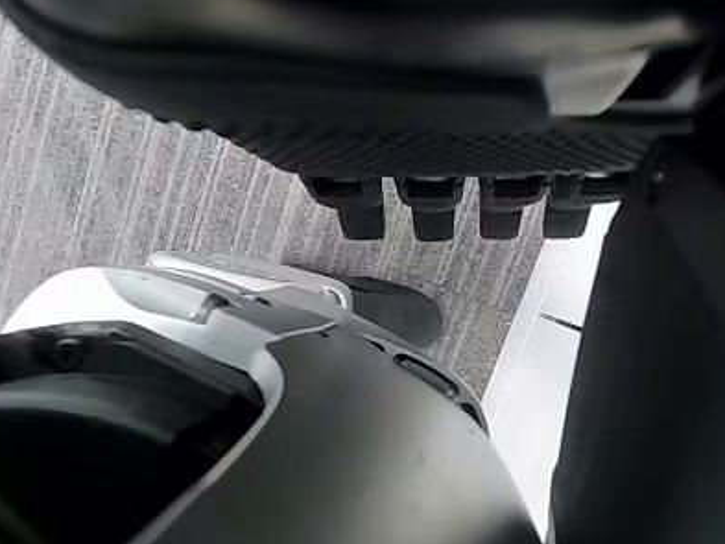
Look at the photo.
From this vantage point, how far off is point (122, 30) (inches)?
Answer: about 2.3 inches
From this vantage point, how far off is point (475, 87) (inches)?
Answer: about 2.2 inches
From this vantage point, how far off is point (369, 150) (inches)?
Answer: about 3.1 inches
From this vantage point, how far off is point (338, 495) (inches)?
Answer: about 2.5 inches
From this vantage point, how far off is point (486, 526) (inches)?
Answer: about 2.7 inches
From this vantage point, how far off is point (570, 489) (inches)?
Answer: about 2.5 inches
